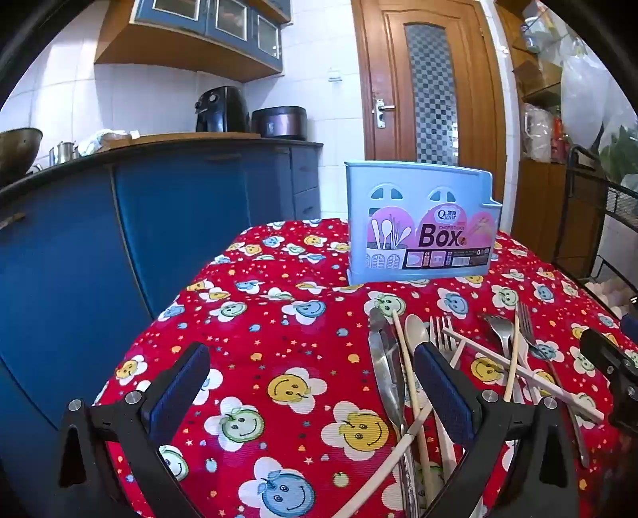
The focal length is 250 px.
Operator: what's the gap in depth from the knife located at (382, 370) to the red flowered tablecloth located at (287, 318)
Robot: 5.0 cm more distance.
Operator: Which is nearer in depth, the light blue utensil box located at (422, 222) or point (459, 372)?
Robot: Point (459, 372) is closer.
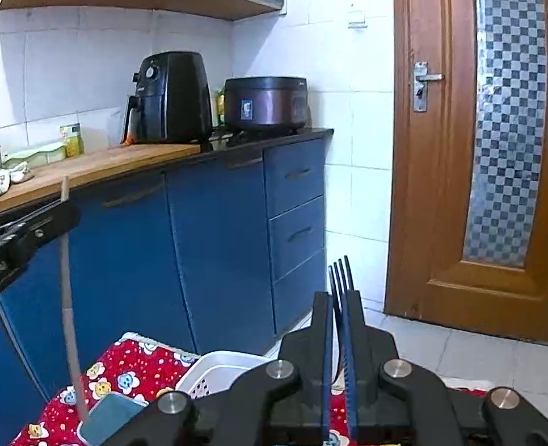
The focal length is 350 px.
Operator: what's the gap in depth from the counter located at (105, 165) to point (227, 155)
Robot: 26.1 cm more distance.
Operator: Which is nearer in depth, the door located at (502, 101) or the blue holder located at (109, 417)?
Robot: The blue holder is closer.
